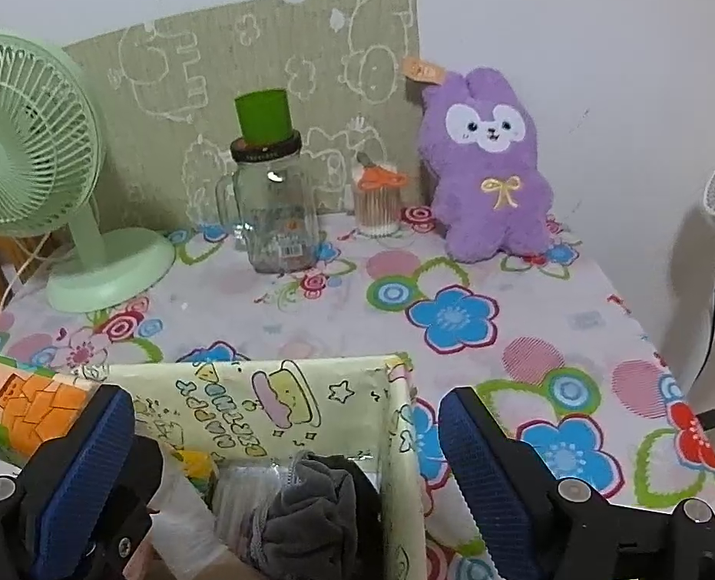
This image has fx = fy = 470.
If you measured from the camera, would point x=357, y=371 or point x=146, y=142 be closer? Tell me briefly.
That would be point x=357, y=371.
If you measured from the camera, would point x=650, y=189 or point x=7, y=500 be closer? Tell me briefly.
That would be point x=7, y=500.
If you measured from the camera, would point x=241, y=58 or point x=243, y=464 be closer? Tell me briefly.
That would be point x=243, y=464.
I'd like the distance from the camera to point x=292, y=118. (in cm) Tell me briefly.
The camera is 54.7 centimetres from point x=292, y=118.
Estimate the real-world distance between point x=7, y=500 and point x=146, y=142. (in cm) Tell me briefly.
Best guess: 58.0 centimetres.
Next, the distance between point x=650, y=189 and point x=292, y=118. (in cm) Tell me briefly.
I get 54.0 centimetres.
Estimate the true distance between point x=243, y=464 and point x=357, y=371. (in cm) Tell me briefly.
About 10.0 centimetres, straight-line.
